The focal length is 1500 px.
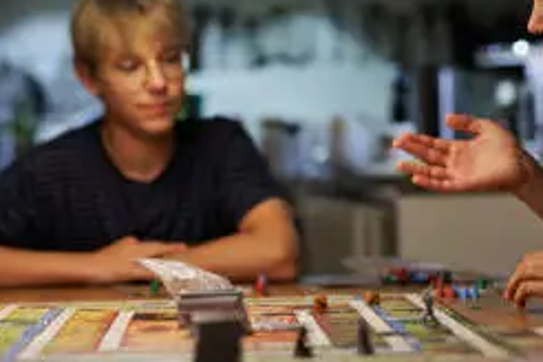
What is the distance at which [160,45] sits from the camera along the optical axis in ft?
8.53

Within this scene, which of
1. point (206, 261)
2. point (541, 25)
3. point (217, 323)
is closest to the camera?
point (217, 323)

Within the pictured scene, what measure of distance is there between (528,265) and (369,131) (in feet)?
10.0

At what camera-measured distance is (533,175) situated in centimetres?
191

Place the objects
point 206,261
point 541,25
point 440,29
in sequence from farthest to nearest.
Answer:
point 440,29, point 206,261, point 541,25

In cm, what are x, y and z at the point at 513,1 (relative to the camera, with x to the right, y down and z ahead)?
(78, -58, 485)

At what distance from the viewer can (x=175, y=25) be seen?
2.64 m

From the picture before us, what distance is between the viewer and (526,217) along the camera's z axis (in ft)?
13.0

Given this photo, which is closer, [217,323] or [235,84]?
[217,323]

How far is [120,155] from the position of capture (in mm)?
2669

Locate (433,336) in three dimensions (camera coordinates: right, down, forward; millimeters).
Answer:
(159, 152, 1487)

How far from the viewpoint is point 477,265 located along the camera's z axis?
13.0ft

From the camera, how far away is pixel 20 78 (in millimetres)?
4785

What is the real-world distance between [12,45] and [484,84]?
4.96 feet

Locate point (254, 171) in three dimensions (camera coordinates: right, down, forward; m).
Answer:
(-0.03, -0.02, 2.63)

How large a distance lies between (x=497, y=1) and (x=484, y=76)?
28cm

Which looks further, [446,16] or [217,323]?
[446,16]

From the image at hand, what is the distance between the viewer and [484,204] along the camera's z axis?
3934 mm

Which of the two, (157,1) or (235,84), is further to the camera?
(235,84)

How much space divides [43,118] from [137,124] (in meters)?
2.23

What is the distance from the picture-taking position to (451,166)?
6.22 ft

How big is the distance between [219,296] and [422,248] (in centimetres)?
233

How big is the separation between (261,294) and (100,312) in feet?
0.97
